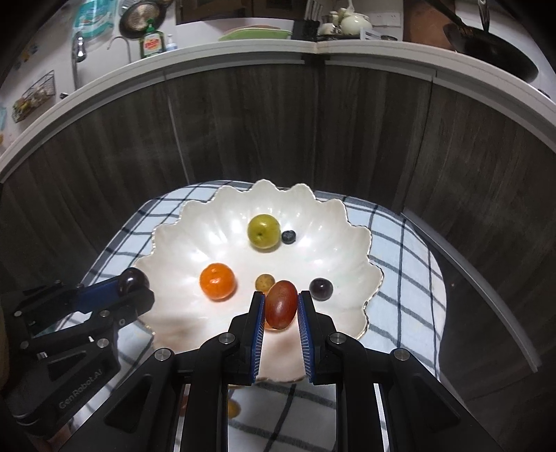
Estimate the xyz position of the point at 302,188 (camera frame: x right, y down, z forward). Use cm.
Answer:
(3.2, -7.5, 31.2)

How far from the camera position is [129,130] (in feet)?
1.278

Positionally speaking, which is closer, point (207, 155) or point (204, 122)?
point (204, 122)

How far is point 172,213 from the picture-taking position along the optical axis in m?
0.390

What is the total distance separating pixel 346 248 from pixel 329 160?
0.498 meters

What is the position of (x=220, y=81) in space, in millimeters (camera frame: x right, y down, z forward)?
(-158, -410, 427)

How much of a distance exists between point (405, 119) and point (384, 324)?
1.358 feet

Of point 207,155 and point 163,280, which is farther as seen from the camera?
point 207,155

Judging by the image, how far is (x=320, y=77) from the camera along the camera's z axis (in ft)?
1.691

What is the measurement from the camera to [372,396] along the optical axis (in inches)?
1.83

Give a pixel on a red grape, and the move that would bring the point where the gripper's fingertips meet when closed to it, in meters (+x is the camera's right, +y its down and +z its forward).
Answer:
[280, 305], offset (-0.001, -0.001, -0.018)

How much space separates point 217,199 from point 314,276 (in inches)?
7.36

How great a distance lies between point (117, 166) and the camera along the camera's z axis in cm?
42.6

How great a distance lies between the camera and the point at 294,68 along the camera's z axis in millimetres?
484

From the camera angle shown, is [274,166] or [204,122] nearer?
[204,122]

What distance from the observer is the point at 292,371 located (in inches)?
5.97

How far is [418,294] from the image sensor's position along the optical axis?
9.63 inches

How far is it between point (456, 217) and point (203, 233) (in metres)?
0.486
